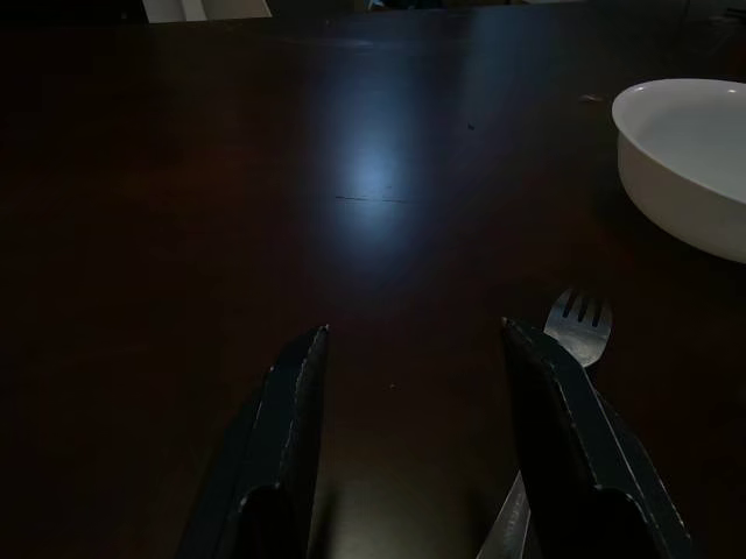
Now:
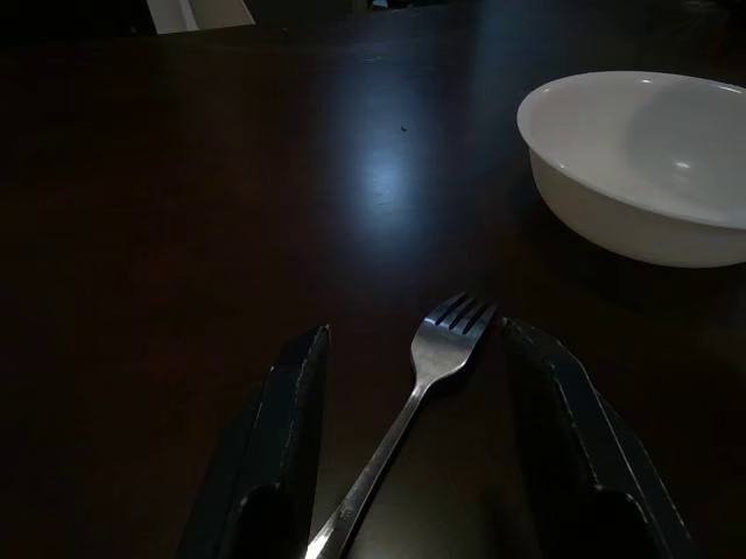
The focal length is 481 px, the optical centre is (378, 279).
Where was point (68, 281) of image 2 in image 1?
[166, 264]
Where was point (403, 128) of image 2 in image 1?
[469, 124]
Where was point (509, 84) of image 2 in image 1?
[561, 85]
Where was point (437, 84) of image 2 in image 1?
[491, 82]
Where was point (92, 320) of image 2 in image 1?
[202, 305]
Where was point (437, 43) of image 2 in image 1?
[481, 41]
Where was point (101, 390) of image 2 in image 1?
[231, 375]
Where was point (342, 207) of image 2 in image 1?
[428, 200]
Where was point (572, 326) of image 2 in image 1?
[680, 322]
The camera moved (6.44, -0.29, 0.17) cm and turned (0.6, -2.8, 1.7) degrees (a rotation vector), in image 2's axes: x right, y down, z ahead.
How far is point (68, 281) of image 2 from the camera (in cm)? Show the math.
Same point in image 1: (166, 264)
Lens distortion: small
With the camera's turn undone = (166, 264) rotated by (-0.6, 2.8, -1.7) degrees = (193, 275)
Disparity in x = 193 - 68 = 125 px
Pixels from centre = 193 - 378 = -185 px
Depth = (focal length · move right - pixels from centre · move ahead) / disparity = (481 · 6.44 - (-185) · 0.17) / 125 = (3097.64 - (-31.45)) / 125 = 3129.09 / 125 = 25.0 cm
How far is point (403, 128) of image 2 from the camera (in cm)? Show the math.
Same point in image 1: (469, 124)
Lens distortion: small
With the camera's turn undone = (469, 124) rotated by (-0.6, 2.8, -1.7) degrees = (489, 125)
Disparity in x = 489 - 403 = 86 px
Pixels from centre = 489 - 378 = 111 px
Depth = (focal length · move right - pixels from centre · move ahead) / disparity = (481 · 6.44 - 111 · 0.17) / 86 = (3097.64 - 18.87) / 86 = 3078.77 / 86 = 35.8 cm
